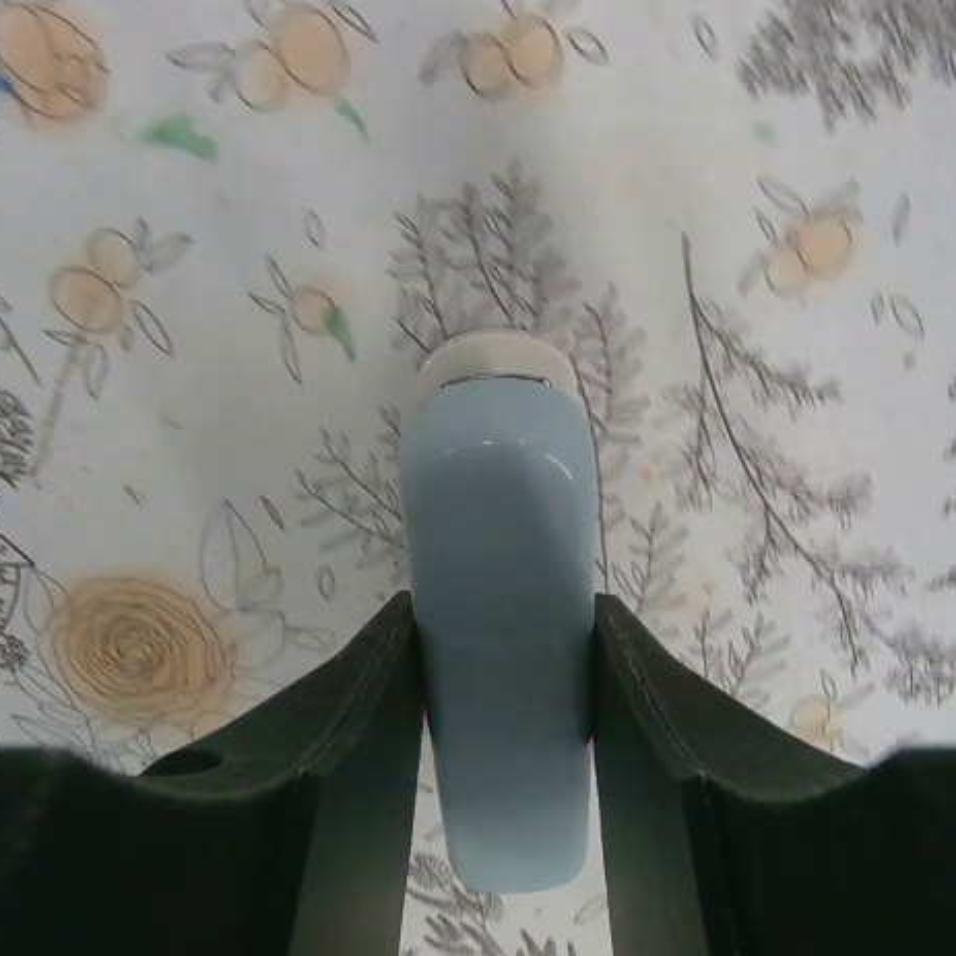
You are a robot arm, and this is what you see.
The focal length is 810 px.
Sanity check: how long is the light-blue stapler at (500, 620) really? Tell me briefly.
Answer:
That's around 10.1 cm.
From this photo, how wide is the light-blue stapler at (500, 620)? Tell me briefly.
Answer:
Somewhere near 2.7 cm.
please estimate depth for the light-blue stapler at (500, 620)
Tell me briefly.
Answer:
The depth is 12.1 cm.
